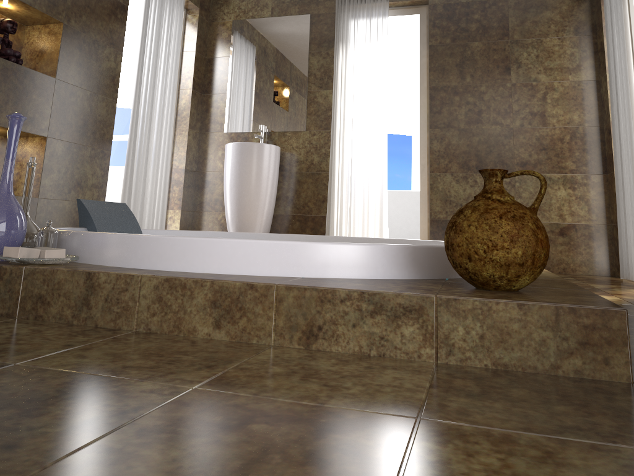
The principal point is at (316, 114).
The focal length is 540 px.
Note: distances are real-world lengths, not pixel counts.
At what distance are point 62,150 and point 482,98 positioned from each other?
3051 millimetres

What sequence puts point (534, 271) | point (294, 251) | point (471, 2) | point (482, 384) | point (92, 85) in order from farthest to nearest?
point (471, 2) > point (92, 85) > point (294, 251) > point (534, 271) > point (482, 384)

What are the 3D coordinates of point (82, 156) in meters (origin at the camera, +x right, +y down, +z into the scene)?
(-1.51, 0.27, 3.43)

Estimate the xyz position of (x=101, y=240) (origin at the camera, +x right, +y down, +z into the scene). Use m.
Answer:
(-0.59, 0.34, 1.47)

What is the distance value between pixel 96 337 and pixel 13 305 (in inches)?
13.3

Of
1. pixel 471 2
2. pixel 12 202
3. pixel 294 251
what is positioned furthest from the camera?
pixel 471 2

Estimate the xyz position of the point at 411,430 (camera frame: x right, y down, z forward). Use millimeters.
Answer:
(117, 392, 665)

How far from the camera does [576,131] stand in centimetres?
401

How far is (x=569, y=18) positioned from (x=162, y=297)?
3965 millimetres

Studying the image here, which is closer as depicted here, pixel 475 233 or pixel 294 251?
pixel 475 233

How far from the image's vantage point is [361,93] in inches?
178

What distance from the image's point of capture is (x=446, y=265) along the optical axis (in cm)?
146

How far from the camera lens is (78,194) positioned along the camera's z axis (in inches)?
133

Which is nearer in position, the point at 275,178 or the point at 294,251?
the point at 294,251

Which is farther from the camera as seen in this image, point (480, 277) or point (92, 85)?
point (92, 85)

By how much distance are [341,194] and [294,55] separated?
132 cm

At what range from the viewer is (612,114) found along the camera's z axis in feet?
11.5

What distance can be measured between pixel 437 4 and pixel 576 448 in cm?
418

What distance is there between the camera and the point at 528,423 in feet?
2.32

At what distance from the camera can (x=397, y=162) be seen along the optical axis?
20.3 m

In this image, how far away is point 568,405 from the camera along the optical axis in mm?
792

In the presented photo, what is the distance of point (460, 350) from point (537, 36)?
3.70 meters

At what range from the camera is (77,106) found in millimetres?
3397
